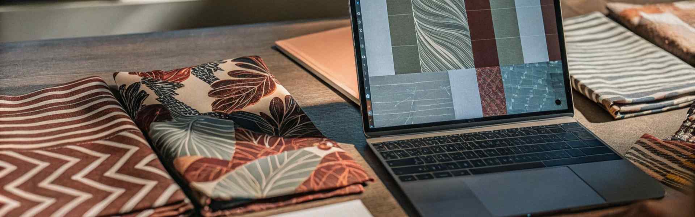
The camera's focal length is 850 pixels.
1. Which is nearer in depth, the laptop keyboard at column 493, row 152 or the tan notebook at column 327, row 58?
laptop keyboard
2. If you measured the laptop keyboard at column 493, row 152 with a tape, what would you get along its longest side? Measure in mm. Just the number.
279
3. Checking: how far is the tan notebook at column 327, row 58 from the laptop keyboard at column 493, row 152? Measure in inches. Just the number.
16.1
